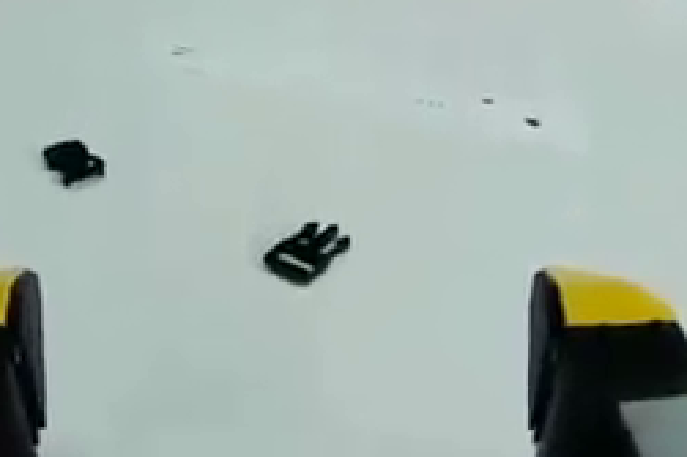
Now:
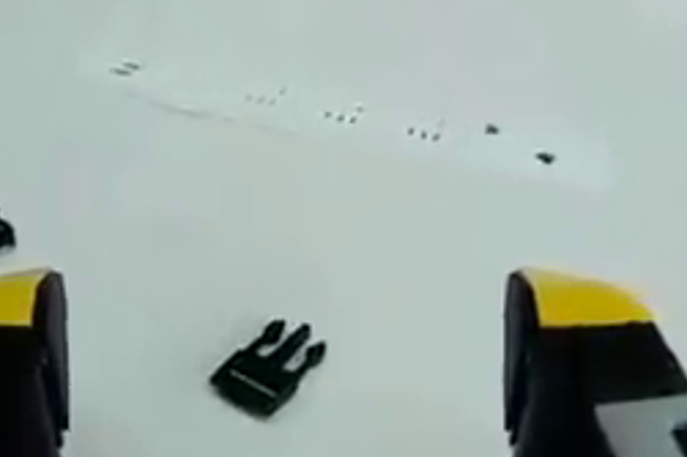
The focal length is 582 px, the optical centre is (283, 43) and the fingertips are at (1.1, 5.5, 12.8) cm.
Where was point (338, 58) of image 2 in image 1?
[361, 50]
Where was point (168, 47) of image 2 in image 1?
[203, 39]
